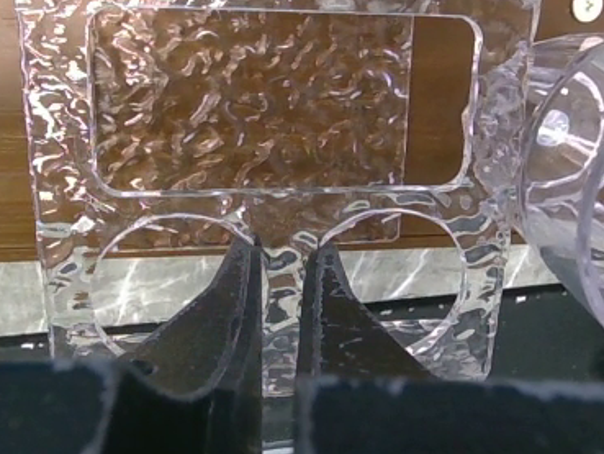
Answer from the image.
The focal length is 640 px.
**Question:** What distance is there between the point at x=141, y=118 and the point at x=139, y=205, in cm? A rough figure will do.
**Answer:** Straight line: 2 cm.

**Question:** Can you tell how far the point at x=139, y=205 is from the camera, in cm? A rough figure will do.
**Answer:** It's roughly 14 cm from the lens.

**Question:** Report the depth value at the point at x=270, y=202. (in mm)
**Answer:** 140 mm.

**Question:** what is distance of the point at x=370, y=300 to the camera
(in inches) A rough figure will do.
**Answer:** I'd estimate 11 in.

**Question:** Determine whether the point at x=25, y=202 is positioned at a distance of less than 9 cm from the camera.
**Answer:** No.

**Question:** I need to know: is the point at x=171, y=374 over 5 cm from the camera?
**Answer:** Yes.

